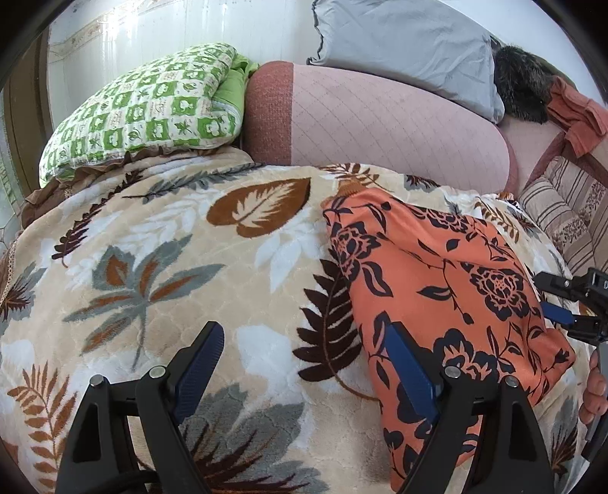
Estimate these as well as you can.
Prompt: Determine whether the leaf-pattern blanket @ x=159, y=266 or the orange floral garment @ x=436, y=288 is closer to the camera. Return JSON.
Response: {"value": "orange floral garment"}

Prompt: Tell me the distance between the camera and the spot at pixel x=445, y=254. [cm] Roughly is fine. Return JSON.
Response: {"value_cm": 22}

Prompt: So how far away from us is the spot at pixel x=438, y=268 in this picture, in cm? Roughly is fine. Return JSON.
Response: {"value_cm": 17}

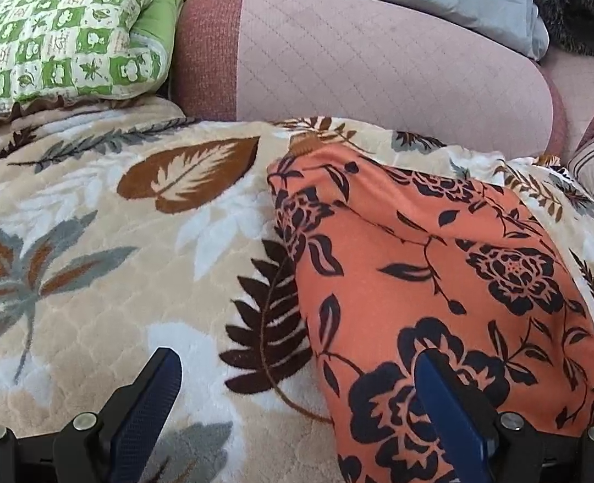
Prompt: Determine whether the pink quilted bolster @ x=352, y=64 or the leaf-patterned blanket @ x=77, y=268 is closer to the camera. Return JSON.
Response: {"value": "leaf-patterned blanket"}

Prompt: Tell me the distance between the camera and the spot at pixel x=535, y=260. [cm] Roughly is fine. Return JSON.
Response: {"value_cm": 20}

Prompt: So how far away from us is the spot at pixel x=228, y=469 in this picture, in cm? Roughly is fine. Return JSON.
Response: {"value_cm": 14}

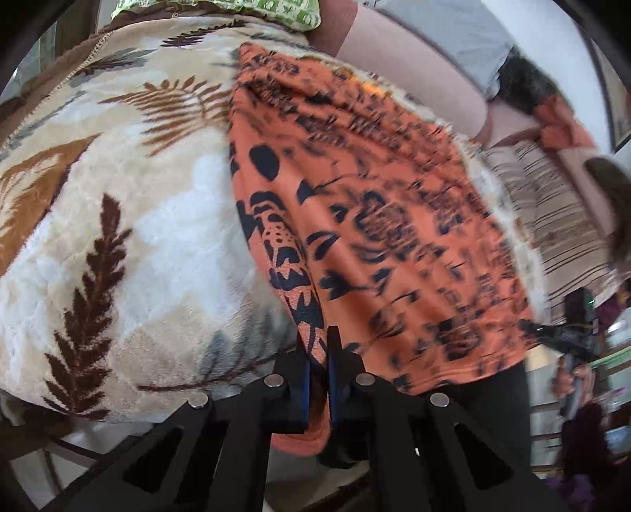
Prompt: Determine whether the leaf-patterned blanket @ x=130, y=236 or the orange floral garment @ x=379, y=221 is closer to the camera. Return JSON.
Response: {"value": "leaf-patterned blanket"}

Prompt: Tell me the distance between the camera and the spot at pixel x=440, y=381. [cm] Roughly is fine. Return JSON.
Response: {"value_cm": 18}

Prompt: So how far away from us is the spot at pixel x=445, y=102 in this picture, in cm? Roughly is fine. Return JSON.
Response: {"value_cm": 58}

